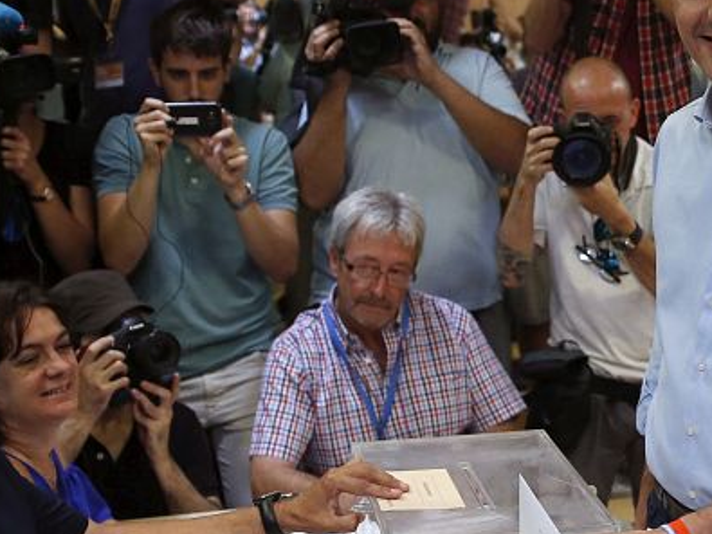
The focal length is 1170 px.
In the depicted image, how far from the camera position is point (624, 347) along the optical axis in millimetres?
2995

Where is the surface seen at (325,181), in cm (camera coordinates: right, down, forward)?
(-8, -23, 310)

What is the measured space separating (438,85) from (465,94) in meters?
0.08

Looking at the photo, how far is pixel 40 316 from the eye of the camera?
2.10 m

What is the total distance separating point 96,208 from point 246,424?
2.21 ft

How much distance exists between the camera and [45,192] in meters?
2.93

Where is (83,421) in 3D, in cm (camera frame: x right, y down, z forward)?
(-54, 31, 239)

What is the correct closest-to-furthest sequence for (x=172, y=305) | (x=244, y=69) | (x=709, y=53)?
(x=709, y=53) < (x=172, y=305) < (x=244, y=69)

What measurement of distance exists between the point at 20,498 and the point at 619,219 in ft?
5.15

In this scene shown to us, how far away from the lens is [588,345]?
10.0 feet

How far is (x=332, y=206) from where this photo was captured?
124 inches

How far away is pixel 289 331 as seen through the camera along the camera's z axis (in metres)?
2.69

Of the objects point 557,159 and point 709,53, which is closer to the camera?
point 709,53

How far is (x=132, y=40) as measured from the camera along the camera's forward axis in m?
3.12

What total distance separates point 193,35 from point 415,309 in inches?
34.8

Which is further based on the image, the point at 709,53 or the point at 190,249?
the point at 190,249

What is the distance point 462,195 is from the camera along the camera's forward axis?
3076 millimetres

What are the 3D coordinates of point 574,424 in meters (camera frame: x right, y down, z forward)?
(0.55, 0.40, 2.89)

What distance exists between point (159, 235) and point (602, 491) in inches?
50.8

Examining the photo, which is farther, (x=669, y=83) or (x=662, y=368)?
(x=669, y=83)

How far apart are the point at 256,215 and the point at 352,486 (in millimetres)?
1270

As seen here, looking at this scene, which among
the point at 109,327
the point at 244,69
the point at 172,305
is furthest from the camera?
the point at 244,69

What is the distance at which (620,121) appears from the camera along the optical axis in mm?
2951
